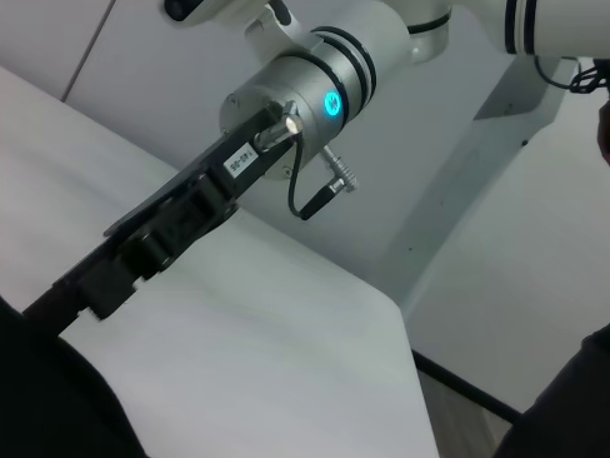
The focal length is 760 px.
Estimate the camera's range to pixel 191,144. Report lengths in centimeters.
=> Around 80.5 centimeters
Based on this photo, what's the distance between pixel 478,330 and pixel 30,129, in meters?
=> Around 2.159 meters
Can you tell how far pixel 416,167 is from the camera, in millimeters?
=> Around 812 millimeters
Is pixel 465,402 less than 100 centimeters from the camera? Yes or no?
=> No
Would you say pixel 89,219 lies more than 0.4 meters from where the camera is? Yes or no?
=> Yes
